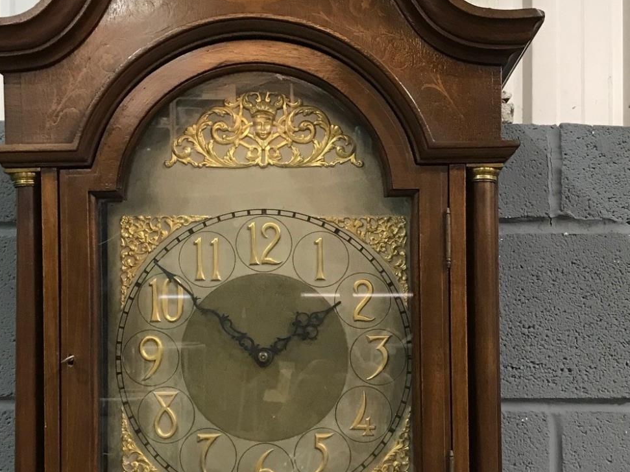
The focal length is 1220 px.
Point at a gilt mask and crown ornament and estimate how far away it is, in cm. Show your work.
Position in the image: (263, 136)
Edges: (174, 142), (349, 136)
Span in pixels = sqrt((349 - 174)**2 + (142 - 136)**2) = 175 px
Real span ~ 19.1 cm
Depth = focal length * real span / span in pixels = 1220 * 19.1 / 175 = 133.2 cm
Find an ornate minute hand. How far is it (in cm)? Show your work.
Position in the image: (221, 319)
Edges: (158, 264), (267, 362)
Span in pixels = sqrt((267 - 158)**2 + (362 - 264)**2) = 147 px
Real span ~ 16.1 cm
Depth = focal length * real span / span in pixels = 1220 * 16.1 / 147 = 133.6 cm
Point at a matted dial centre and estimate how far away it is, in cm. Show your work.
Position in the image: (273, 379)
Edges: (224, 284), (302, 432)
Span in pixels = sqrt((302 - 224)**2 + (432 - 284)**2) = 167 px
Real span ~ 18.3 cm
Depth = focal length * real span / span in pixels = 1220 * 18.3 / 167 = 133.7 cm
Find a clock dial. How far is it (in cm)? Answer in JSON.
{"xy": [255, 312], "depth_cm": 133.9}
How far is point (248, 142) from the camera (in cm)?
133.5
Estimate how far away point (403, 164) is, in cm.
130.9
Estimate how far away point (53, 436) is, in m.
1.31
